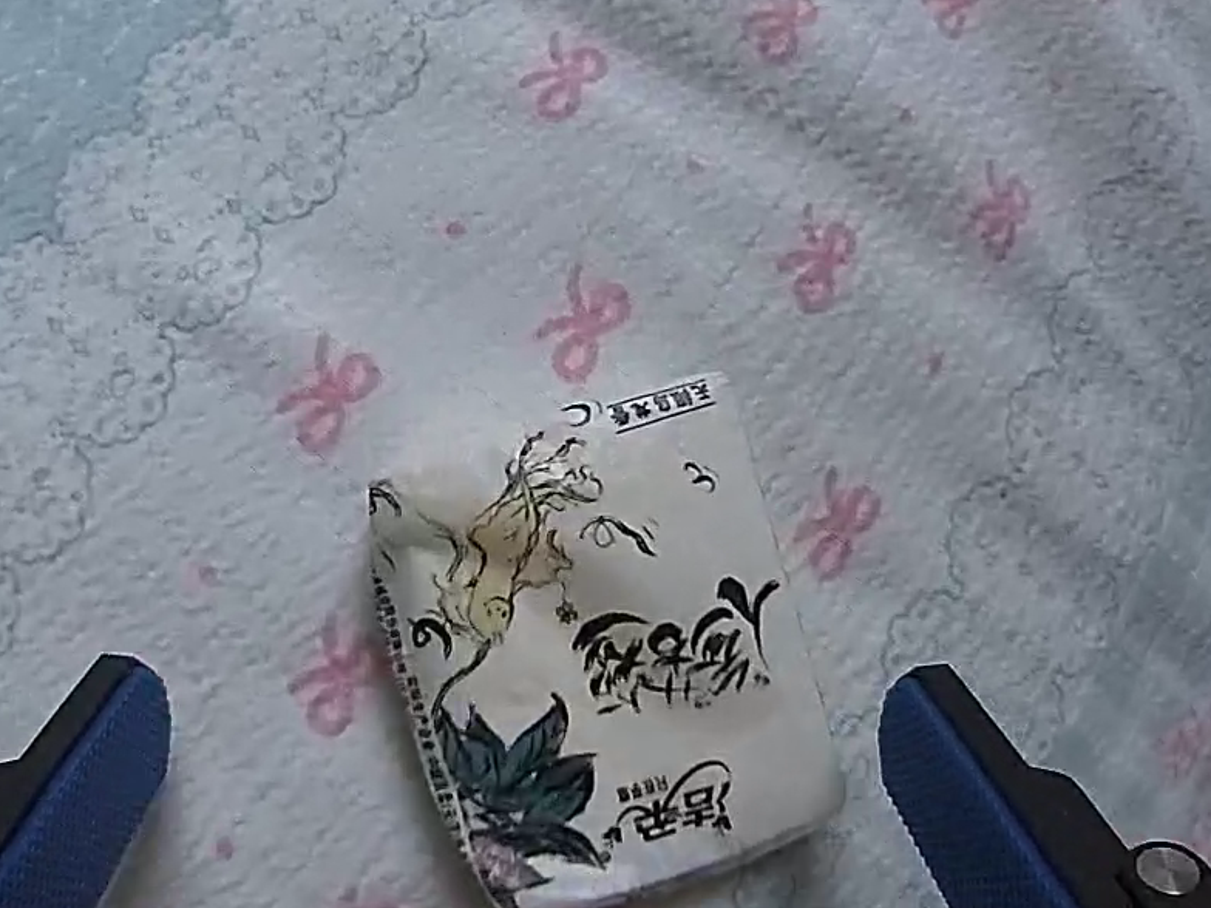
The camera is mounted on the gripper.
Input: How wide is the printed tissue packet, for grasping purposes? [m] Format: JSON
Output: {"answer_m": 0.049}
